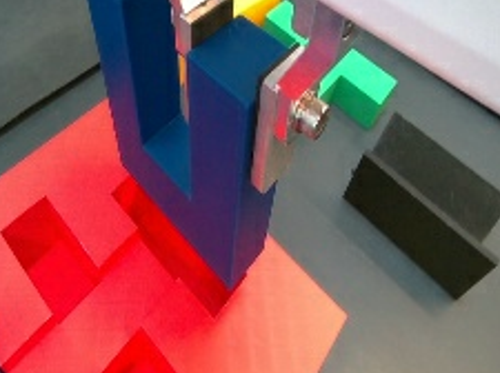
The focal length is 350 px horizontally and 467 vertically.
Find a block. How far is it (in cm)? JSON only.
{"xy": [438, 212], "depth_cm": 28.5}
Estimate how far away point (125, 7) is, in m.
0.15
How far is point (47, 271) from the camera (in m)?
0.27
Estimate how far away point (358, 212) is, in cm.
33.9
